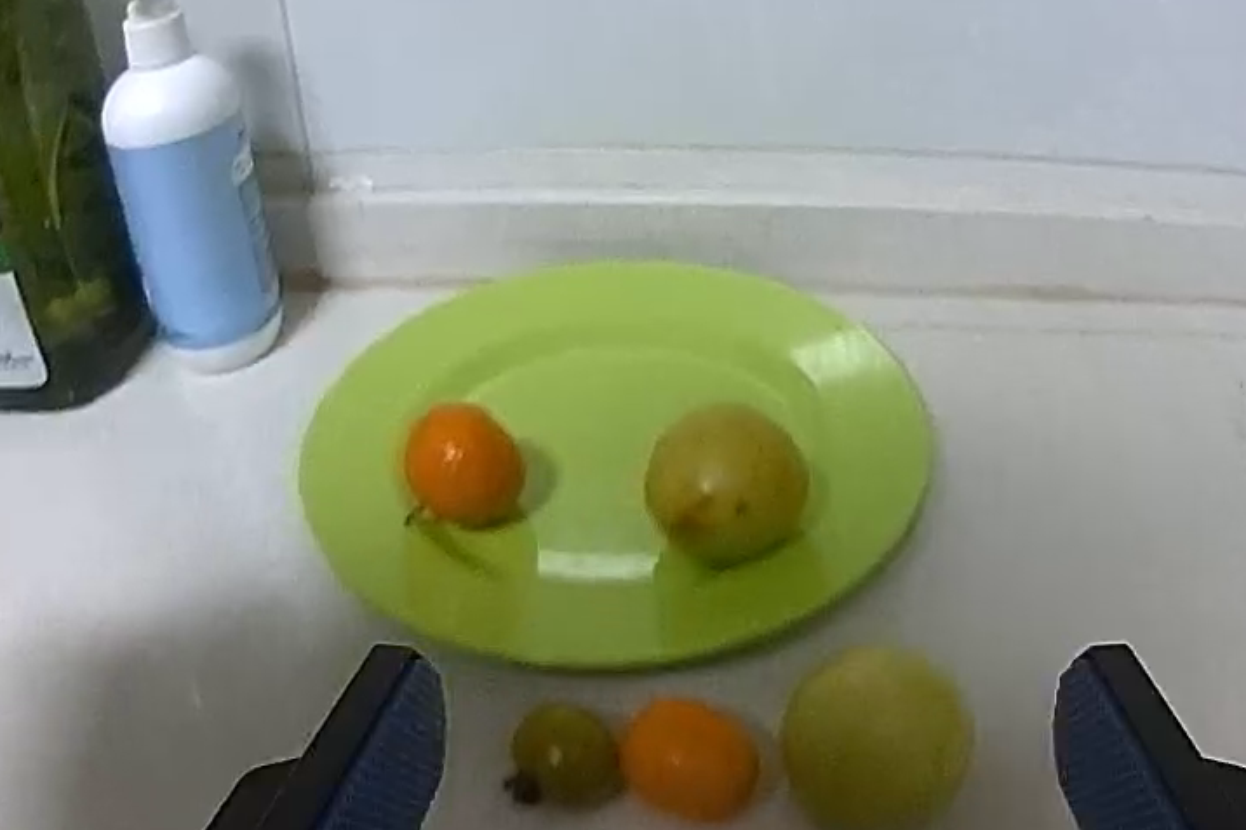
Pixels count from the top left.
width of the yellow-green fruit at (x=728, y=486)? (in mm) -> Approx. 49 mm.
Distance from the green plate at (x=562, y=355) to the yellow-green fruit at (x=728, y=486)? (in mm) -> Approx. 144 mm.
the depth at the green plate at (x=562, y=355)? (in mm) -> Approx. 432 mm.
